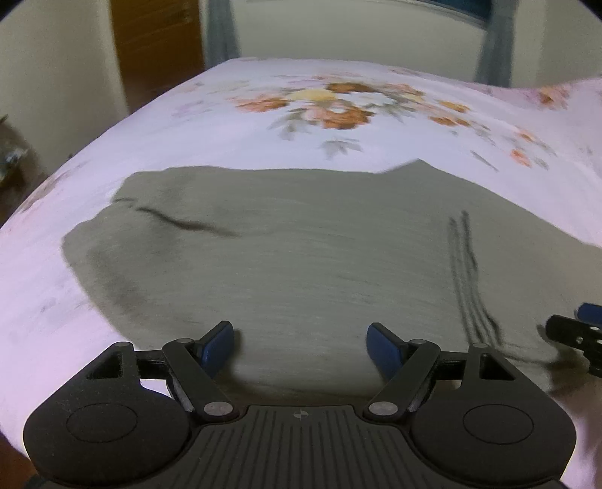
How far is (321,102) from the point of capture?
0.479m

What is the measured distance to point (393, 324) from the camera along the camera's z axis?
0.171 meters

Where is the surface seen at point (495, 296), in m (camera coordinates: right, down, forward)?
(0.152, 0.028, 0.182)

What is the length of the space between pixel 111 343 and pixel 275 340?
0.125 metres

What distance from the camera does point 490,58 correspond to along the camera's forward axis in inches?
45.31

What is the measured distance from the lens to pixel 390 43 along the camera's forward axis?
1342mm

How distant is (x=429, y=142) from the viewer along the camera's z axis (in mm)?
380

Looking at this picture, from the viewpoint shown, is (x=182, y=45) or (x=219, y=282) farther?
(x=182, y=45)

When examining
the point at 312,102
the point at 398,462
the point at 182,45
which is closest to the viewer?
the point at 398,462

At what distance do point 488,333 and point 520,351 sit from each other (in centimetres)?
3.3

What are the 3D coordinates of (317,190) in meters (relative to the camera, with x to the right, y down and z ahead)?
(0.015, -0.063, 0.249)

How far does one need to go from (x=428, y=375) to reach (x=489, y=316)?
0.136m

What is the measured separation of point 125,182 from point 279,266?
18.6 cm

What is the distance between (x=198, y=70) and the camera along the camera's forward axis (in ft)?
5.163

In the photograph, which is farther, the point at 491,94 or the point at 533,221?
the point at 491,94

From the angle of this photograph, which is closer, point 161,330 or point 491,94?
point 161,330

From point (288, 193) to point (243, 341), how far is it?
0.450 feet

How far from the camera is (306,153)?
34.7 cm

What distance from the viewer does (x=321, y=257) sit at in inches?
7.97

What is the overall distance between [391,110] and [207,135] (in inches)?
13.48

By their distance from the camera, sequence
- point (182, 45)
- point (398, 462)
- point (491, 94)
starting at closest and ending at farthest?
point (398, 462) < point (491, 94) < point (182, 45)

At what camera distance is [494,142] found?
0.413m

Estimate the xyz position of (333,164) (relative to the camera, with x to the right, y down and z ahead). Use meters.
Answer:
(0.039, -0.117, 0.327)
